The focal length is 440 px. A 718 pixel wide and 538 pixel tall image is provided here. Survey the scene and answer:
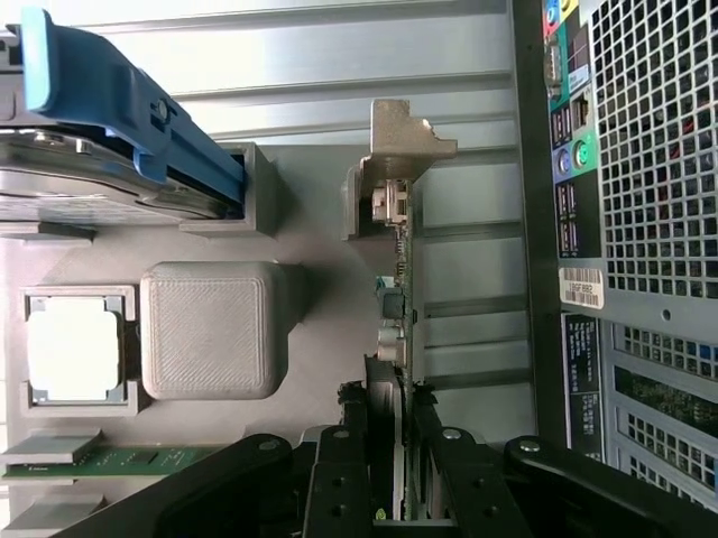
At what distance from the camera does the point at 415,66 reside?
232 millimetres

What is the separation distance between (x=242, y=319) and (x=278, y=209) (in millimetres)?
147

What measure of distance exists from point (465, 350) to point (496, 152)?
0.107 meters

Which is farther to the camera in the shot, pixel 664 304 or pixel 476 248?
pixel 476 248

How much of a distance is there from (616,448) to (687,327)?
104mm

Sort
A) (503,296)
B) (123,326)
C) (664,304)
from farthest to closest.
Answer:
(503,296)
(123,326)
(664,304)

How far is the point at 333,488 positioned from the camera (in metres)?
0.082

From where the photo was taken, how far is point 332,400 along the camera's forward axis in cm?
23.1

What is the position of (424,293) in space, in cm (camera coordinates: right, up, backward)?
(3.6, -1.0, -23.7)

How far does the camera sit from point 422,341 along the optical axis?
0.772 ft

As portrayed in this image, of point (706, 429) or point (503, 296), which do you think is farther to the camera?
point (503, 296)

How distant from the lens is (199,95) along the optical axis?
0.233 metres

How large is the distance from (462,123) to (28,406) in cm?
26.2

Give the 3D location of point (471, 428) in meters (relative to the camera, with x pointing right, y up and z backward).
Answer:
(0.062, -0.084, -0.238)

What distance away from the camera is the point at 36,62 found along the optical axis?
69 mm

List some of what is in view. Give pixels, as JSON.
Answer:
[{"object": "gpu", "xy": [403, 280]}]

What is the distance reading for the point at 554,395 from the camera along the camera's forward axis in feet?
0.730

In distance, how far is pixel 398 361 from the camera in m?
0.161
